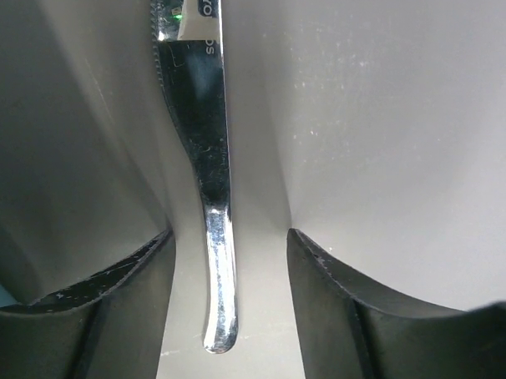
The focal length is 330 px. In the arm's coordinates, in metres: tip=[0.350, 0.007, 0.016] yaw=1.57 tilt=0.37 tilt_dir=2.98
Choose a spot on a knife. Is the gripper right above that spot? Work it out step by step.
Knife: at (185, 15)
Spot straight below the gripper: (230, 232)
Gap right in the picture ≈ -0.014 m
Gap up in the picture ≈ 0.088 m
Picture right, in the arm's axes = (cos(yaw), sin(yaw)) = (cos(1.57), sin(1.57)) = (0.001, 1.000)
Picture up, in the arm's axes = (-sin(yaw), cos(yaw)) = (-1.000, 0.001)
Move = gap right × picture right + gap up × picture up = -0.014 × (0.001, 1.000) + 0.088 × (-1.000, 0.001) = (-0.088, -0.014) m
New position = tip + move = (0.350, 0.007) + (-0.088, -0.014) = (0.262, -0.007) m
Length of the move = √((-0.088)² + (-0.014)²) = 0.089 m
Lined up (within 0.02 m)? 0.089 ≥ 0.02, so no
